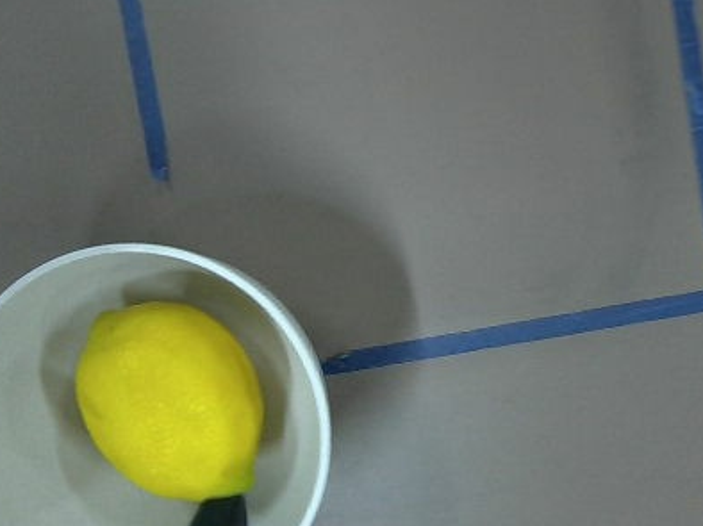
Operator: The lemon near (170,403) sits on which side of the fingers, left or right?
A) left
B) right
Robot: A)
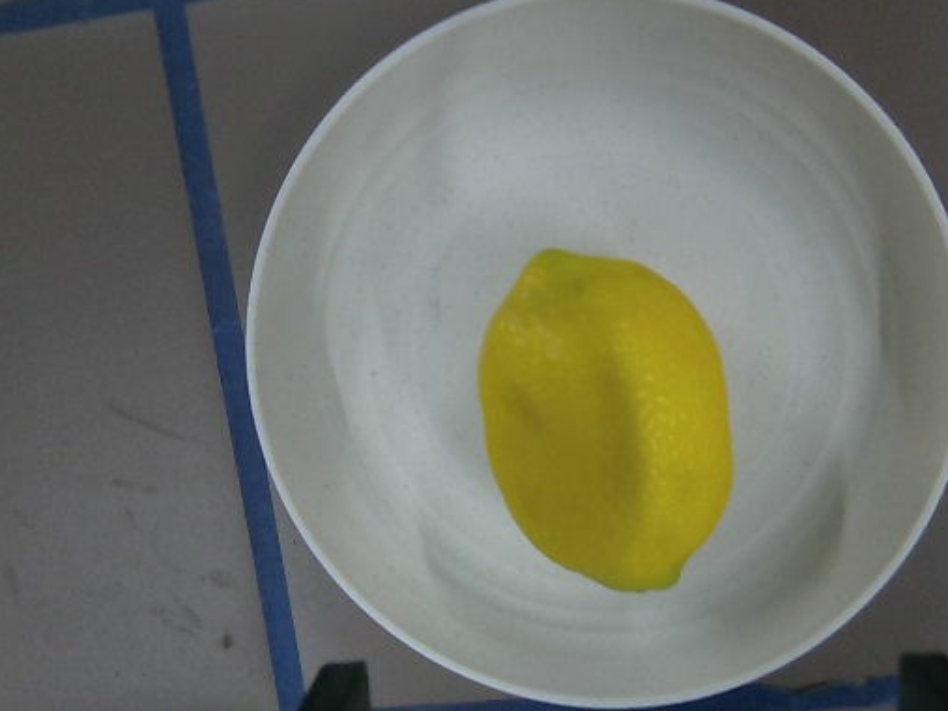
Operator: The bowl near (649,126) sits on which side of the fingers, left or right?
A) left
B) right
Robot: B)
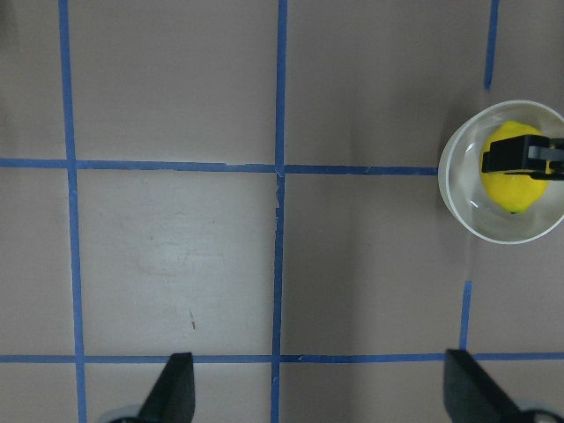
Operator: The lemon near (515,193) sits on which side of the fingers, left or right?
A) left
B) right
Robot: B)
